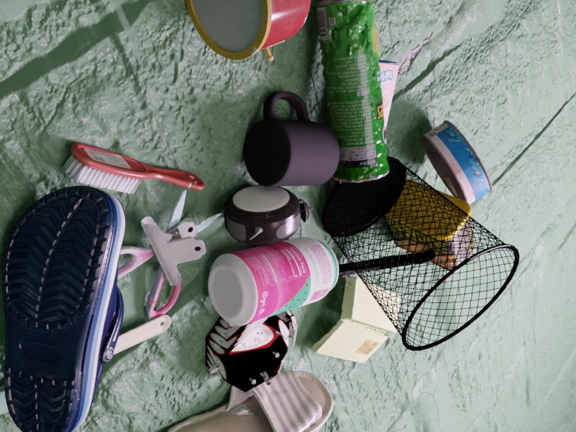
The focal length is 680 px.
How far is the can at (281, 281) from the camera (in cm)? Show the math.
Endpoints: (208, 297), (336, 258)
Physical size ≈ 17.0 cm
Size in pixels = √((336 - 208)² + (297 - 258)²) = 134 px
Distance from the camera = focal length · physical size / size in pixels = 680 · 17.0 / 134 = 86.3 cm
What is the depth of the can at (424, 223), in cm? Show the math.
Endpoints: (391, 206), (474, 247)
Physical size ≈ 14.3 cm
Size in pixels = √((474 - 391)² + (247 - 206)²) = 93 px
Distance from the camera = focal length · physical size / size in pixels = 680 · 14.3 / 93 = 104.6 cm
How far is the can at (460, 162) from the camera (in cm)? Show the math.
Endpoints: (433, 128), (479, 198)
Physical size ≈ 12.8 cm
Size in pixels = √((479 - 433)² + (198 - 128)²) = 84 px
Distance from the camera = focal length · physical size / size in pixels = 680 · 12.8 / 84 = 103.6 cm
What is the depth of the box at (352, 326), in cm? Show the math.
Endpoints: (359, 277), (321, 355)
Physical size ≈ 13.8 cm
Size in pixels = √((359 - 321)² + (355 - 277)²) = 87 px
Distance from the camera = focal length · physical size / size in pixels = 680 · 13.8 / 87 = 107.9 cm
